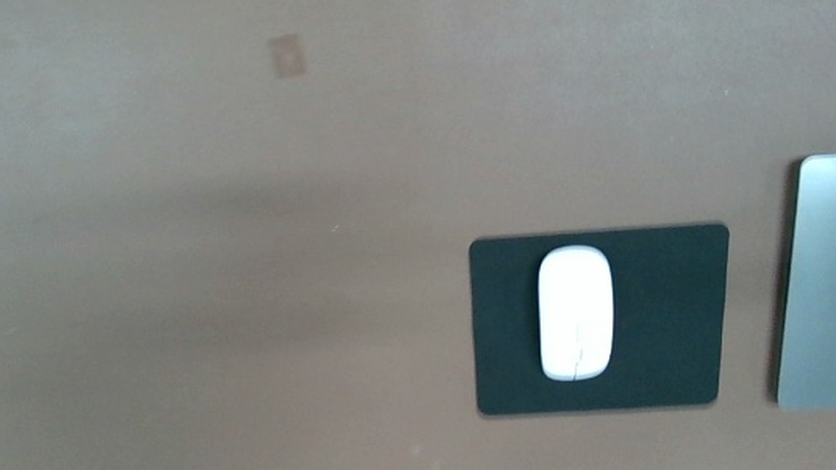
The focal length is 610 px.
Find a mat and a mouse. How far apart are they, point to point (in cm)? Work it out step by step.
Mat: pixel (664, 320), depth ≈ 50.0 cm
Mouse: pixel (574, 313), depth ≈ 48.3 cm
Offset across the image ≈ 8.1 cm
Depth offset = 50.0 - 48.3 = 1.7 cm
Distance = √(offset across the image² + depth offset²) = √(8.1² + 1.7²) = 8.3 cm
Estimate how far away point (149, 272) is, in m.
0.511
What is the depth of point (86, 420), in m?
0.555
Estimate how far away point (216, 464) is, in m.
0.561
